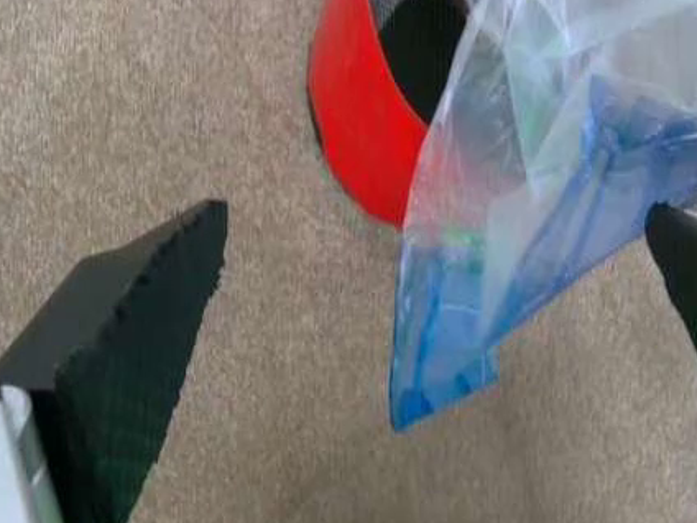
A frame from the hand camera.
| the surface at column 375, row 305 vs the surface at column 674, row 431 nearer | The surface at column 375, row 305. |
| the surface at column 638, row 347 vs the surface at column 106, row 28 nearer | The surface at column 106, row 28. |
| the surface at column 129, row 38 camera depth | 41.1 cm. |
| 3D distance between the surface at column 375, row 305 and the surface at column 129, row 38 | 24.8 cm. |
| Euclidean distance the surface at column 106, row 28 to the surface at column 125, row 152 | 7.3 cm. |
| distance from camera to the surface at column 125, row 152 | 40.1 cm. |
